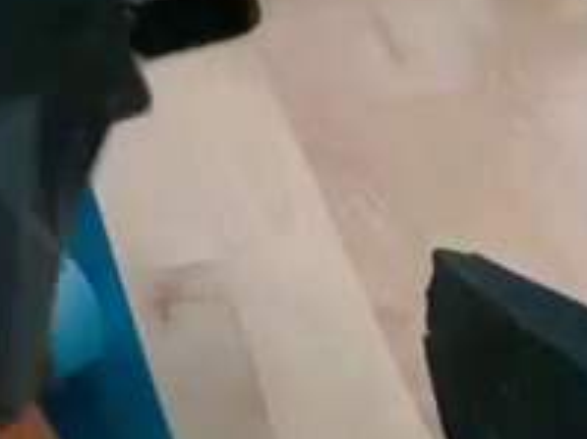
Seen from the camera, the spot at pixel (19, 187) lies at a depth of 6.1 in.
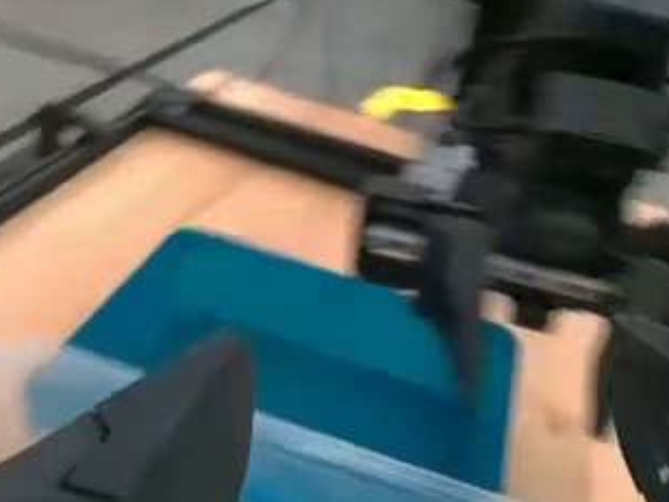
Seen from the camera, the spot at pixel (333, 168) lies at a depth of 28.2 in.
